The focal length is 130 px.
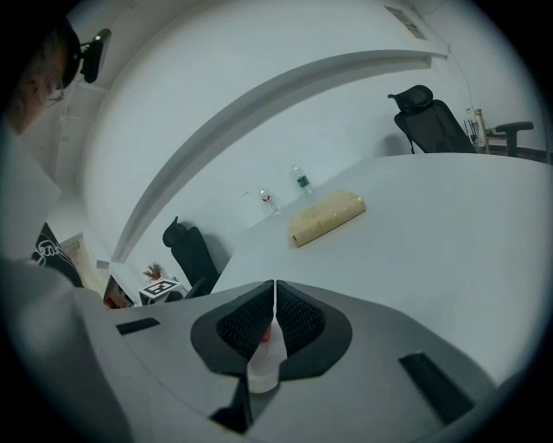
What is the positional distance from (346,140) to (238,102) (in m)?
0.737

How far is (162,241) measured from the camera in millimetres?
1033

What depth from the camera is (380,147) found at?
2.495 ft

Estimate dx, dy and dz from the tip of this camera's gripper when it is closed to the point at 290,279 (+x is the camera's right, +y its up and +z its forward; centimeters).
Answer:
(3.7, -7.8, 16.5)

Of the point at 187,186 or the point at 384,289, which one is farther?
the point at 187,186

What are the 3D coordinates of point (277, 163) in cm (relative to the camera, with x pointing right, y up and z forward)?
(0.6, 36.5, 82.7)

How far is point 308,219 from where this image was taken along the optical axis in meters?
0.383

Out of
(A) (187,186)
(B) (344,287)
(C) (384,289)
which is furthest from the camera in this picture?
(A) (187,186)

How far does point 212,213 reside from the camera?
0.938m

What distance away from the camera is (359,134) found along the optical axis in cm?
74.2

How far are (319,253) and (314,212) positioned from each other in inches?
5.90

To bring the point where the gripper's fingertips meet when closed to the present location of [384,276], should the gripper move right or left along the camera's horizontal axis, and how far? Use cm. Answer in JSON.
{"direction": "right", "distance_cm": 16.4}

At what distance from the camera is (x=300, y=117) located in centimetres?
72.6

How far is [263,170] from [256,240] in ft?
1.579

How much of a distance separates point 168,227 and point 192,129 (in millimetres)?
794

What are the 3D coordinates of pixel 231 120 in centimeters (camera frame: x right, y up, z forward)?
(-30.5, 65.7, 72.7)

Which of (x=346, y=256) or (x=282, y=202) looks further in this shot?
(x=282, y=202)

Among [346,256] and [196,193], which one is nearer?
[346,256]

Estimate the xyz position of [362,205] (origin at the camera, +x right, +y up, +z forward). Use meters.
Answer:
(0.226, 0.036, 0.310)

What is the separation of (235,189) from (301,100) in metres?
0.756

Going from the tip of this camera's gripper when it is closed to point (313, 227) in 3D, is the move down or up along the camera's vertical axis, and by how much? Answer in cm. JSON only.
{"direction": "up", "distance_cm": 3.2}

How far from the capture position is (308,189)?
2.752 ft

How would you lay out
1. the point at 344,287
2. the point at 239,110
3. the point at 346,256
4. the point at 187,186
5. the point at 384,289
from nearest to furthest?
1. the point at 384,289
2. the point at 344,287
3. the point at 346,256
4. the point at 239,110
5. the point at 187,186

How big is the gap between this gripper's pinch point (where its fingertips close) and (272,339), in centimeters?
13.8

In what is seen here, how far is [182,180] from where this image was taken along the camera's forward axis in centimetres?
85.6

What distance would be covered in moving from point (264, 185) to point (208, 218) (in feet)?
1.663

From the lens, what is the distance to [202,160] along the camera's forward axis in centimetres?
81.4
